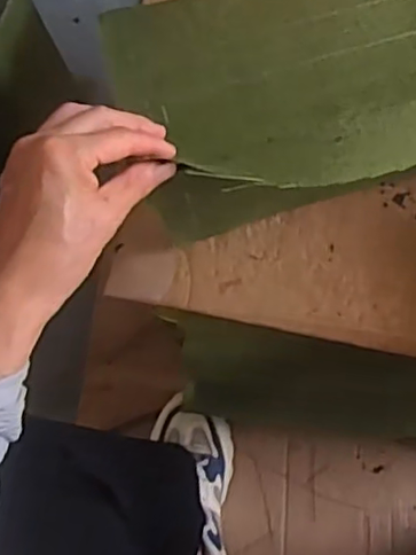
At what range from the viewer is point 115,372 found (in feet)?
3.03

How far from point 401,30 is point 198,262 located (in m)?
0.24

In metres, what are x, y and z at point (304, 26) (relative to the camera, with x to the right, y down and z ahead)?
(0.068, -0.177, 0.465)

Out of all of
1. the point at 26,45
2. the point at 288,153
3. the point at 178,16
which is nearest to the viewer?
the point at 288,153

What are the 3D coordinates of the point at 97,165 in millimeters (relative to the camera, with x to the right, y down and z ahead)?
(-60, -62, 380)

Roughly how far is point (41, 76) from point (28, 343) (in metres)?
0.61

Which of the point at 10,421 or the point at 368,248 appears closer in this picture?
the point at 10,421

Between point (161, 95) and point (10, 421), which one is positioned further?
point (161, 95)

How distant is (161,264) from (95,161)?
201mm

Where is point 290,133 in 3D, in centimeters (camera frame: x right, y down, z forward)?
(5.4, -9.4, 43.7)

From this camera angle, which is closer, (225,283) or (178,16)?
(178,16)

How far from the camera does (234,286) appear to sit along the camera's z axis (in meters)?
0.56

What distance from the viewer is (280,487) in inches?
32.52

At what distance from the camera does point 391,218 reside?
0.55 metres

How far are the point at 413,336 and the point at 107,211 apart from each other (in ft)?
0.89

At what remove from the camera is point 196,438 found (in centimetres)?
80.1

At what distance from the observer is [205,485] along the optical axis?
76.2 centimetres

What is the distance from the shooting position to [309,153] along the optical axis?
0.43 meters

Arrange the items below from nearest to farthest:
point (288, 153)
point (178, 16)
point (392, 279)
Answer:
1. point (288, 153)
2. point (178, 16)
3. point (392, 279)

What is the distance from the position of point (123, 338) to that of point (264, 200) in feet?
1.40

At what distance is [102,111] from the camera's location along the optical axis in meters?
0.40

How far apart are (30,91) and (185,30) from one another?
1.473ft

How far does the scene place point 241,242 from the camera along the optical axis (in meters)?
0.56
